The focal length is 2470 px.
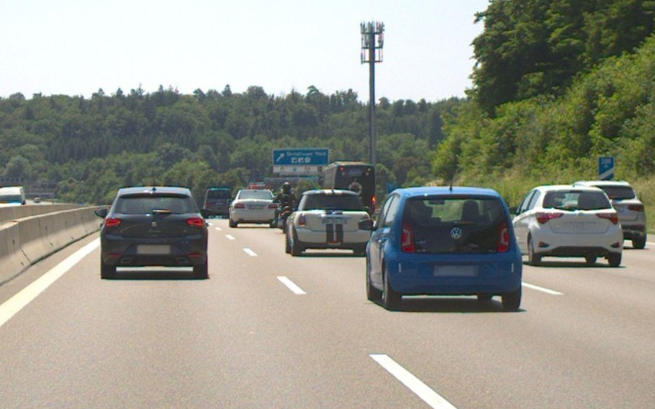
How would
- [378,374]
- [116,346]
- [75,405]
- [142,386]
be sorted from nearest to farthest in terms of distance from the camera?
1. [75,405]
2. [142,386]
3. [378,374]
4. [116,346]

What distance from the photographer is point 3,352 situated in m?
21.2

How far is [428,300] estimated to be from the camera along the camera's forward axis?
2791 cm

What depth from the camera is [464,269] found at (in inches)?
1086

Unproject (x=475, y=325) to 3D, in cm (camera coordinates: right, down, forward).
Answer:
(153, 125, 2566)

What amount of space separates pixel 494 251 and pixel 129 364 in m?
8.46

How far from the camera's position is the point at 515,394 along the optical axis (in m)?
17.4

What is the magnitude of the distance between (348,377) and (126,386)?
6.29 ft

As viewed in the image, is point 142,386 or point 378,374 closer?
point 142,386

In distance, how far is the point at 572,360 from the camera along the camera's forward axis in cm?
2070

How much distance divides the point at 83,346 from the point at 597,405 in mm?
6714

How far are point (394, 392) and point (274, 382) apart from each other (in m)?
1.14

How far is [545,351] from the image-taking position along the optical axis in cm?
2170

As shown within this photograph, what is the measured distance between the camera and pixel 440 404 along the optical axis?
16664 millimetres

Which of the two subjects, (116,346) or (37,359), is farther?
(116,346)

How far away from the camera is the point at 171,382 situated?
1832 cm

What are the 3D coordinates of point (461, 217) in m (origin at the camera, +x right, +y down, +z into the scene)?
(1.49, 0.15, 27.72)

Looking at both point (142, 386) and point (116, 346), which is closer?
point (142, 386)

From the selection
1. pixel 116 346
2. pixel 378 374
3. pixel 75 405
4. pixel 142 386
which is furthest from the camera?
pixel 116 346

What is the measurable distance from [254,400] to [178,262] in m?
20.2

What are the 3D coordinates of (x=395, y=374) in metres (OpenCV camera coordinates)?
(0.53, 1.31, 19.08)

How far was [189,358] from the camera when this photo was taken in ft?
67.4

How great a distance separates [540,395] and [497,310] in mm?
11080
